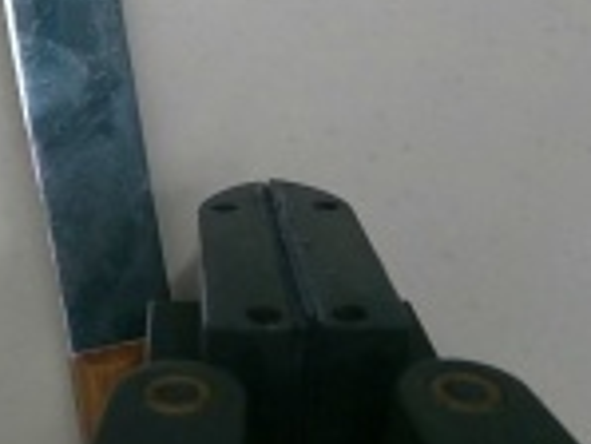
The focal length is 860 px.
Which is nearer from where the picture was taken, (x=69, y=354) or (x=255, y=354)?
(x=255, y=354)

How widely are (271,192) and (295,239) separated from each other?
0.025 m

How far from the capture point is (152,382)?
0.076m

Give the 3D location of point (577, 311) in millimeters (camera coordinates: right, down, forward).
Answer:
(53, 17, 173)

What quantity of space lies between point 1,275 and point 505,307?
0.093 metres

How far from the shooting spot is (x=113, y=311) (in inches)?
5.35

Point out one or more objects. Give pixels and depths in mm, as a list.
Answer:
- knife blade [65,33]: 132 mm

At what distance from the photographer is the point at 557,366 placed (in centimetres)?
17.2

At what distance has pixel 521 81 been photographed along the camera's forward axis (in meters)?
0.171

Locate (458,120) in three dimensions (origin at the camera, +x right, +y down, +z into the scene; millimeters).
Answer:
(30, -19, 167)

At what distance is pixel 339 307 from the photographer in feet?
0.288

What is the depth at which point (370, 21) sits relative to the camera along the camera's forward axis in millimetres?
162

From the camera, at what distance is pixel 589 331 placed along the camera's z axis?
174 millimetres

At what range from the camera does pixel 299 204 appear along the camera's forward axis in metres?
0.123

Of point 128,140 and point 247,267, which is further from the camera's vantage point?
point 128,140

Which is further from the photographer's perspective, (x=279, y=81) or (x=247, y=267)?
(x=279, y=81)
